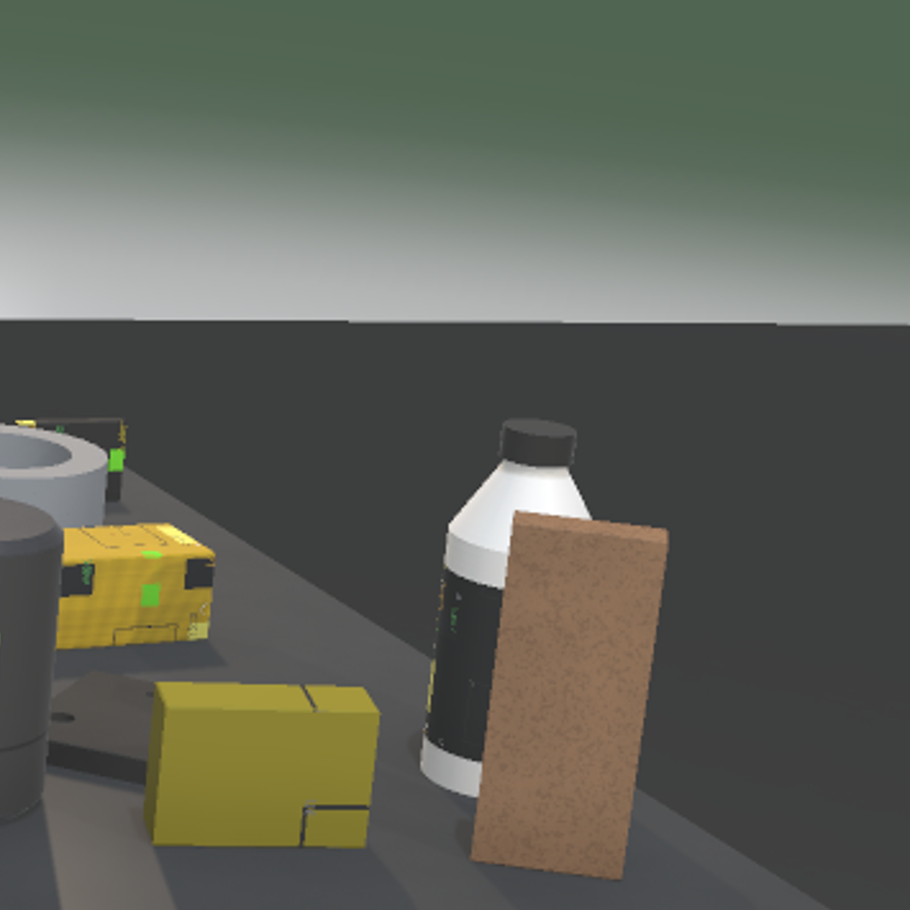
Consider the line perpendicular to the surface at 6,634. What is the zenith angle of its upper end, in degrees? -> 90°
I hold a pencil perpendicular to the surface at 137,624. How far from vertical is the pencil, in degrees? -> 90°
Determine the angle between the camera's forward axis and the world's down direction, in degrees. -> 77°
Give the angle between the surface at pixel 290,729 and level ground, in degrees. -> 90°
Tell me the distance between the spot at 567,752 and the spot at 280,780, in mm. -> 107 mm
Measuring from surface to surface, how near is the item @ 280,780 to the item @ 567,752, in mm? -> 40 mm
